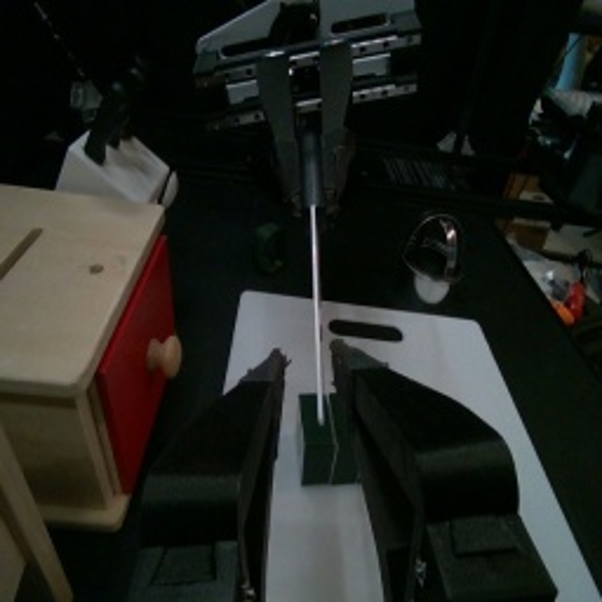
How far back from the lens is the spot at column 393, row 335? 38.4 cm
Let me check the distance from the white cutting board near column 323, row 542 to the spot at column 551, row 487. 19.2 cm
Is it the spot at column 191, row 534 or the white cutting board near column 323, row 542 that's farther from the camera? the white cutting board near column 323, row 542
